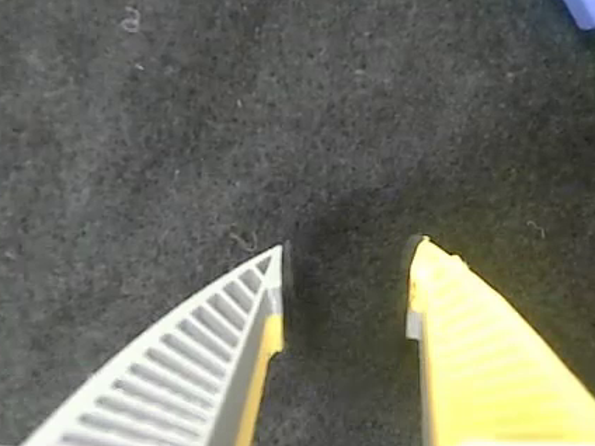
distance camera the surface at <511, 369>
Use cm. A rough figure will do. approximately 9 cm
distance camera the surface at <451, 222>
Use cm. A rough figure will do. approximately 13 cm
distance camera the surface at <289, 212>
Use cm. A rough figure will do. approximately 13 cm
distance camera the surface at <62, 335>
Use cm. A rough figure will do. approximately 14 cm
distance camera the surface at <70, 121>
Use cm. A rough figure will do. approximately 13 cm
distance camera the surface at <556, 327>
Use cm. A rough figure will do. approximately 14 cm
